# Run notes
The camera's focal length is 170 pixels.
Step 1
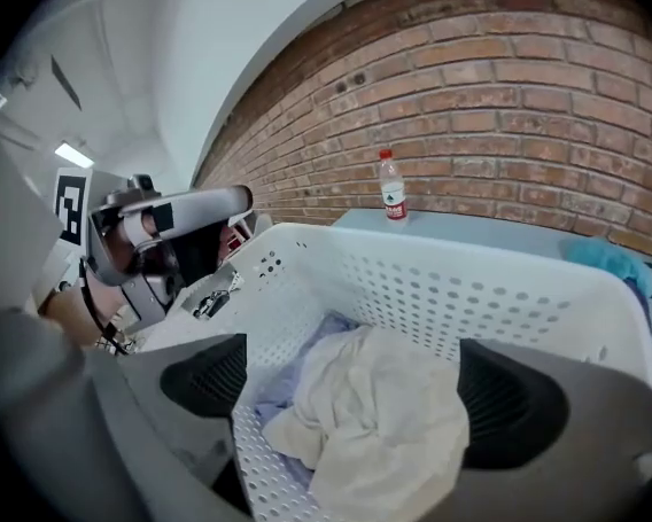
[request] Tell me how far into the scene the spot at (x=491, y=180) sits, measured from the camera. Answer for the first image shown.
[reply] Somewhere near 30.2 centimetres.
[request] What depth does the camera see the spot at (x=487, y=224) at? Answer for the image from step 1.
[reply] Depth: 35.6 centimetres.
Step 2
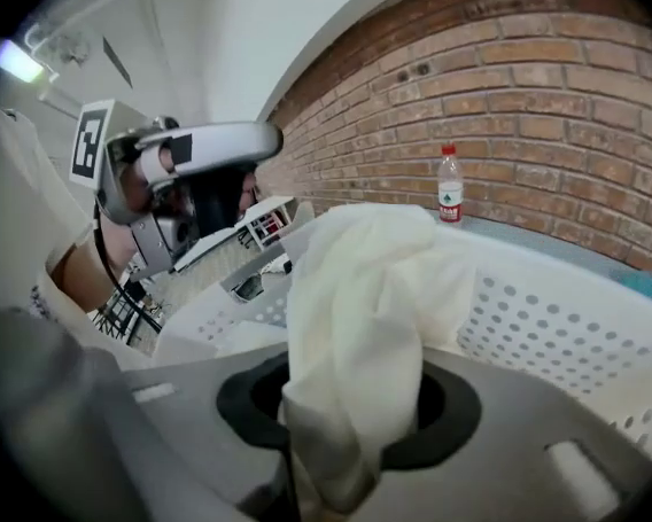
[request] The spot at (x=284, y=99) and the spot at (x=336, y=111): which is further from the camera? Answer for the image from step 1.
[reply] The spot at (x=284, y=99) lies farther out.
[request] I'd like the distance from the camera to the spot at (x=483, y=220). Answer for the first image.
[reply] 36.9 centimetres, roughly.
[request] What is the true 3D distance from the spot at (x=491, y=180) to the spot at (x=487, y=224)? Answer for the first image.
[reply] roughly 12.1 centimetres
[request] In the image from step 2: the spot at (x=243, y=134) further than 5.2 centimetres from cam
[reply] yes
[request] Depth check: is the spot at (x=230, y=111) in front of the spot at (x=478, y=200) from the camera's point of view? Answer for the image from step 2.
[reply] no
